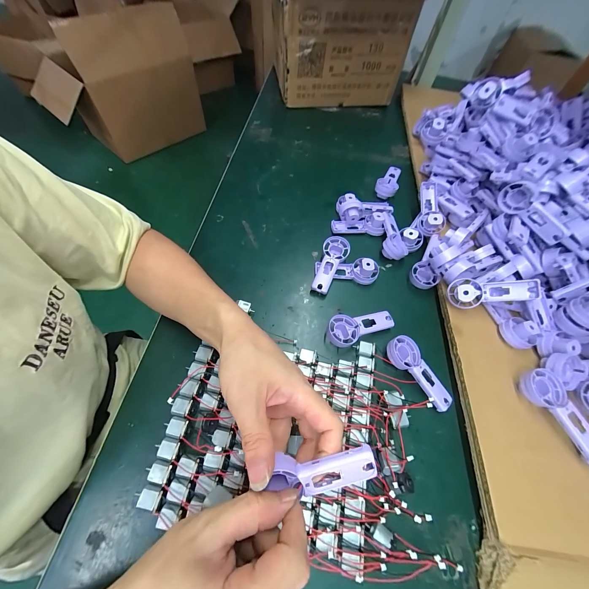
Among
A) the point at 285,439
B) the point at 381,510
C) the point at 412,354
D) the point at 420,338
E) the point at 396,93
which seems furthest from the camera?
the point at 396,93

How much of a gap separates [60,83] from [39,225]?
174.7 cm

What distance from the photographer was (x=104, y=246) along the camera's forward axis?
276mm

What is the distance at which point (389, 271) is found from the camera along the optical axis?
0.396 m

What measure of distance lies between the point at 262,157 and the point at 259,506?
554mm

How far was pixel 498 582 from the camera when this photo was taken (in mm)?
223

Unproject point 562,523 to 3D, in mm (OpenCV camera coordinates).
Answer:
(247, 211, 233)

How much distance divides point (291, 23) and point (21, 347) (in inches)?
27.32

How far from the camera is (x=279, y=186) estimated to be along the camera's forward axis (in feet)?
1.579

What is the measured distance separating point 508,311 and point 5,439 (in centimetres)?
55.4

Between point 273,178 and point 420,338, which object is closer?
point 420,338

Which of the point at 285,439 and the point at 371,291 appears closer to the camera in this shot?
the point at 285,439

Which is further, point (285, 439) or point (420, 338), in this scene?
point (420, 338)

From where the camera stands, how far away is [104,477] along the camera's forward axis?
25.0cm

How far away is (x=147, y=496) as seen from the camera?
235 mm

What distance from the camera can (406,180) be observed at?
55.4 cm

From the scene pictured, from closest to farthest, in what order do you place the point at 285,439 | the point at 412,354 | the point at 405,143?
the point at 285,439 < the point at 412,354 < the point at 405,143

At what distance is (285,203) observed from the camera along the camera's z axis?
458 millimetres

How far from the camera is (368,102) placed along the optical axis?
2.141 ft

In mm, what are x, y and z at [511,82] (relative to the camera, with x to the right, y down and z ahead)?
(345, -338, 402)

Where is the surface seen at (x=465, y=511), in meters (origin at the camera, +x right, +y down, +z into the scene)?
(0.174, 0.221, 0.256)

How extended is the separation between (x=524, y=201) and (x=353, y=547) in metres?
0.447

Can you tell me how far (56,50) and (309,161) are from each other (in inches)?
69.24
